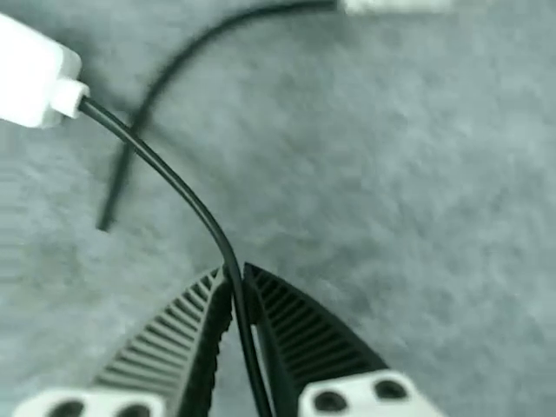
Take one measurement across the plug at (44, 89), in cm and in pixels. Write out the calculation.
Actual size: about 2.9 cm
Opposite edges: (44, 36), (44, 127)
Size in pixels = 127 - 36 = 91 px
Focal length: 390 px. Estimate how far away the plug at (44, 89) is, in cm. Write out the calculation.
Distance from the camera = focal length * actual size / size in pixels = 390 * 2.9 / 91 = 12.4 cm
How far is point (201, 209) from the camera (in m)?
0.127
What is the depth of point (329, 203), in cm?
14.4
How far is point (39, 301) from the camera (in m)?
0.137
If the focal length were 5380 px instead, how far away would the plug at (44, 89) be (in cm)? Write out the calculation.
Distance from the camera = focal length * actual size / size in pixels = 5380 * 2.9 / 91 = 171.5 cm
